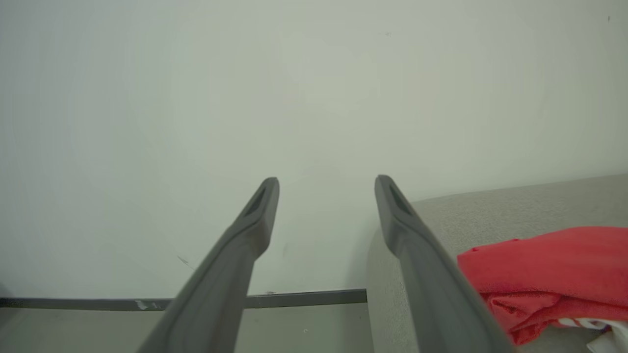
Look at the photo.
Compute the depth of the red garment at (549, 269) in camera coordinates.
~16.0 centimetres
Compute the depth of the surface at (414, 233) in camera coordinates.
~7.7 centimetres
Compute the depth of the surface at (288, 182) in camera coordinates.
~45.4 centimetres
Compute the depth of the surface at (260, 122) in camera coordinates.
~40.4 centimetres
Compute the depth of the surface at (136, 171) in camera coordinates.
~46.0 centimetres
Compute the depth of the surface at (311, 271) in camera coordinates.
~56.5 centimetres
